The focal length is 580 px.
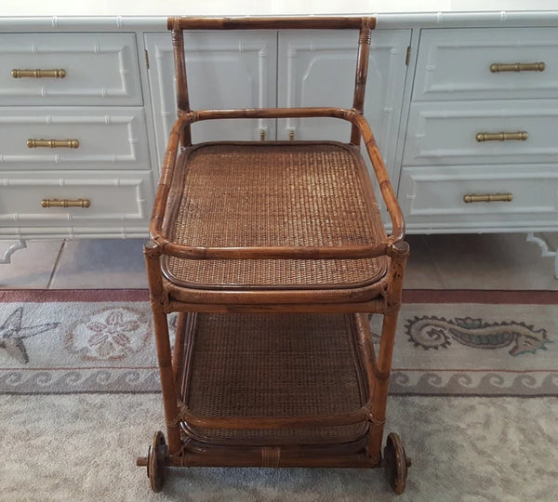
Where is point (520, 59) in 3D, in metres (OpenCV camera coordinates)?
(0.52, -0.42, 1.26)

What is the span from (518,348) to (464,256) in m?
0.39

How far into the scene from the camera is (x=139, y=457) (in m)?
1.07

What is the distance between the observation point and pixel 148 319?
146cm

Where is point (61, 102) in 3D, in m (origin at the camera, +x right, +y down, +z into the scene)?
(-0.48, -0.33, 1.28)

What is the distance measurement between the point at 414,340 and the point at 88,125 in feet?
2.99

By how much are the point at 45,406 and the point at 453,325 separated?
96cm

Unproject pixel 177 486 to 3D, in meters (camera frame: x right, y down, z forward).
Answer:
(-0.19, 0.43, 1.07)

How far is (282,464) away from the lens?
1033 mm

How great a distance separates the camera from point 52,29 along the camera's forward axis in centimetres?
118

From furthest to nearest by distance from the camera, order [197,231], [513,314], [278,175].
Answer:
[513,314] > [278,175] > [197,231]

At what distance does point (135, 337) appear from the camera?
1.40 m

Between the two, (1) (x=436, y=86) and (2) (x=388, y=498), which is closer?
(2) (x=388, y=498)

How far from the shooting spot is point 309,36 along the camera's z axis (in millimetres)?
1229

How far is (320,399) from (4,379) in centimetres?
71

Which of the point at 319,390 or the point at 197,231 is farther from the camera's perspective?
the point at 319,390

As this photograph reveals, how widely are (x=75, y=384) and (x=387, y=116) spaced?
92cm

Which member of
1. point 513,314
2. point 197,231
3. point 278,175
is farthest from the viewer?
point 513,314

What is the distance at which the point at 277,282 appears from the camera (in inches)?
34.3

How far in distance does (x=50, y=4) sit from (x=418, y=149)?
2.89 ft

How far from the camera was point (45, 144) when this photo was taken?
4.33ft

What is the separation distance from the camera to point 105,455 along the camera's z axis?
1.12 m

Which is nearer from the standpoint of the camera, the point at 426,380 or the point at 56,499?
the point at 56,499
